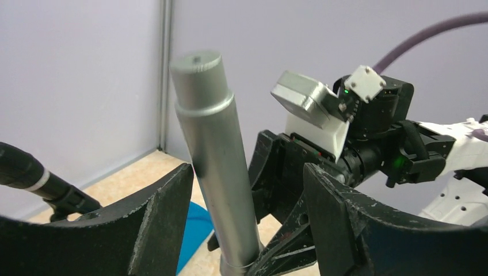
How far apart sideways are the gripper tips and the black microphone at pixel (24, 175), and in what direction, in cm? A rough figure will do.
28 to the left

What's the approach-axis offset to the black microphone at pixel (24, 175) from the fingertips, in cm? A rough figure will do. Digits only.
8

